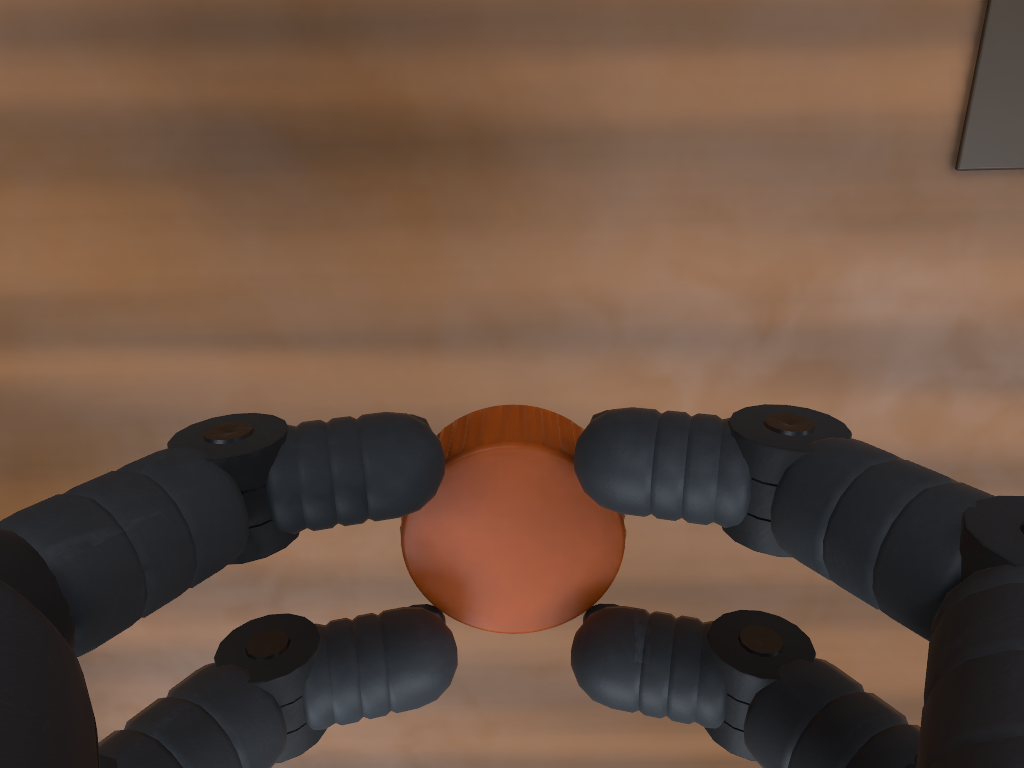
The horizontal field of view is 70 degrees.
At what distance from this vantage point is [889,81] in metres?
0.214

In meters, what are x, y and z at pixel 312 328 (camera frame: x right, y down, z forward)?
(-0.066, -0.018, 0.243)

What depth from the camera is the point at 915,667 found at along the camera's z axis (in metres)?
0.295

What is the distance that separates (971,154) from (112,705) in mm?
374

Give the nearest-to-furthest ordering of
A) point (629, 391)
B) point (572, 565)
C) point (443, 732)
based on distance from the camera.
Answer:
point (572, 565) < point (629, 391) < point (443, 732)

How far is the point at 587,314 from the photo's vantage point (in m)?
0.240

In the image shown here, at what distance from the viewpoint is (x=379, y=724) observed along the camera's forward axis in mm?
308

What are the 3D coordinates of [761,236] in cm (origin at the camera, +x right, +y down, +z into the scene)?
(7.9, -4.6, 23.1)

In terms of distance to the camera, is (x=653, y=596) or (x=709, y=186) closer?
(x=709, y=186)

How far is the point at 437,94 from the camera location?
0.707 ft

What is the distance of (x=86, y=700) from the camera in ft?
0.210

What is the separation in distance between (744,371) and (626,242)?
0.200ft

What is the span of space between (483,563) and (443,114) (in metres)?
0.146

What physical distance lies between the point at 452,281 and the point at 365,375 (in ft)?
0.147

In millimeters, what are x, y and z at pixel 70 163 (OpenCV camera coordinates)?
(-135, -67, 223)

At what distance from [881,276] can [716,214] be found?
58 mm

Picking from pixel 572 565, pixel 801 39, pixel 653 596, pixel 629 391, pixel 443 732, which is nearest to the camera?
pixel 572 565

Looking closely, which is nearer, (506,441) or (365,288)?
(506,441)

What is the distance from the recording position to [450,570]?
0.406 feet

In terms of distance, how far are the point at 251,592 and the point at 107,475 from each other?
210mm

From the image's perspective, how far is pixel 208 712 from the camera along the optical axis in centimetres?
10.3

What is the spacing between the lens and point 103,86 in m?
0.215

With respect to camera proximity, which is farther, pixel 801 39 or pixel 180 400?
pixel 180 400
